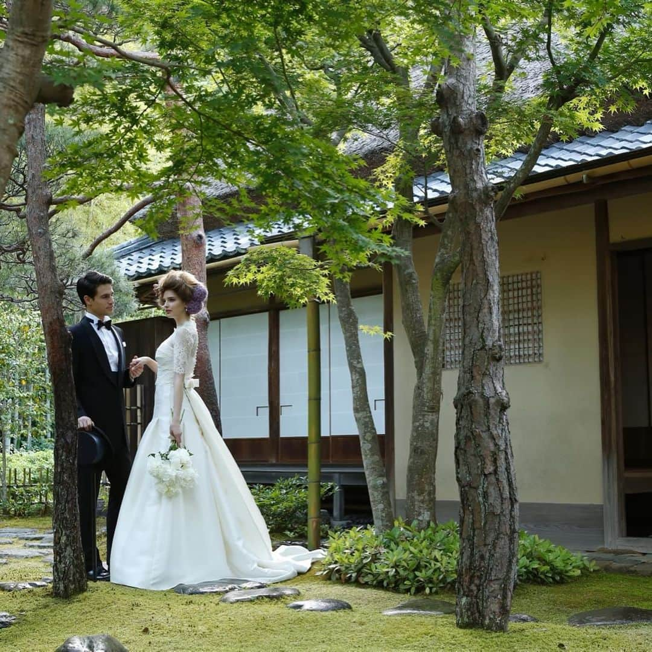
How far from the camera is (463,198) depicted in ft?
14.1

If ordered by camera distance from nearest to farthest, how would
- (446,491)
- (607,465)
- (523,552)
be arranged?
(523,552), (607,465), (446,491)

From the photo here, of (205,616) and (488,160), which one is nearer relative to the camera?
(205,616)

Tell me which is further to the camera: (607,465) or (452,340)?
(452,340)

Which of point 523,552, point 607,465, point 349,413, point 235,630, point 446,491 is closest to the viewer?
point 235,630

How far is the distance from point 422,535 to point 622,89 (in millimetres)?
3147

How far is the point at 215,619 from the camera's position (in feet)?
15.5

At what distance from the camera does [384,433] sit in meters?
9.50

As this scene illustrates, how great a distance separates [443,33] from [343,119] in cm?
207

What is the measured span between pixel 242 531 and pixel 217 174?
2860 millimetres

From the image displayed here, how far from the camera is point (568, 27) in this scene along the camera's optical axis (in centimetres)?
577

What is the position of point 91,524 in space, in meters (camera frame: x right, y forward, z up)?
(-1.51, 5.83, -1.28)

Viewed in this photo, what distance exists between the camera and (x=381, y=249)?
429cm

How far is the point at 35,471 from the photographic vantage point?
47.9ft

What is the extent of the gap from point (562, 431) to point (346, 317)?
7.26ft

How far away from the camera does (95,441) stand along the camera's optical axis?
5.85 m

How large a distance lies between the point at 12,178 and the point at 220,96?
516cm

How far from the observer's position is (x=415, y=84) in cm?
1067

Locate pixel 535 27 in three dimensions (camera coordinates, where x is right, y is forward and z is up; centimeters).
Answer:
(134, 578, 191)

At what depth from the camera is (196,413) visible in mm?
6309

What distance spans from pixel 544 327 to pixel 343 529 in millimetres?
2701

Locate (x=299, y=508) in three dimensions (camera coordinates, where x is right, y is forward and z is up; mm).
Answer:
(-266, 9148, -1848)

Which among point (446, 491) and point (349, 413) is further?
point (349, 413)
